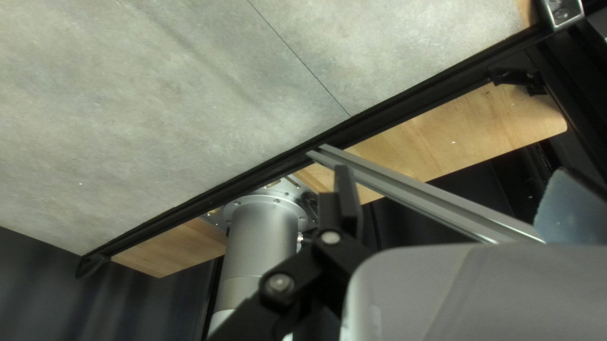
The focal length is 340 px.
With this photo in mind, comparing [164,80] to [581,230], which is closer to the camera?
[581,230]

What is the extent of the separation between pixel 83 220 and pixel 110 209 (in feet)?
0.221

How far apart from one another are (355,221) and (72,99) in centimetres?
34.7

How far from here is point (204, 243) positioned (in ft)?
1.853

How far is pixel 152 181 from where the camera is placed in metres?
0.442

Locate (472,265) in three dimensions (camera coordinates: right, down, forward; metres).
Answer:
(0.039, 0.021, 0.077)

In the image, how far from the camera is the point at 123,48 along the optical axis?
11.56 inches

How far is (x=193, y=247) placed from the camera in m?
0.578

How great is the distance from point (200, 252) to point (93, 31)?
40.0 cm

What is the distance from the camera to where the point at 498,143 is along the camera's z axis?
0.364 meters

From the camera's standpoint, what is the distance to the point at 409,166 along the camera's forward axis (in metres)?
0.402

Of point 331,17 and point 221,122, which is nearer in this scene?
point 331,17

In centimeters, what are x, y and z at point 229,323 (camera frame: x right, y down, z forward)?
(-2.0, 4.2, 9.4)

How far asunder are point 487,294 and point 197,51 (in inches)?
11.31

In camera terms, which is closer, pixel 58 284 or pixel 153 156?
pixel 153 156

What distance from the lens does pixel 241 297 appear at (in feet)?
0.320

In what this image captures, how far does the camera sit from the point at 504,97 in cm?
31.5
